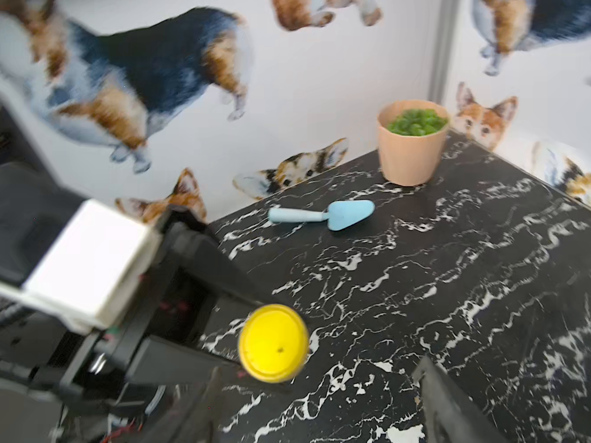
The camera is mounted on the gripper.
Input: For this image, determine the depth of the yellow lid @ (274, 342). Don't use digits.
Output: fourteen centimetres
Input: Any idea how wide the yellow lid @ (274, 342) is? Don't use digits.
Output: three centimetres
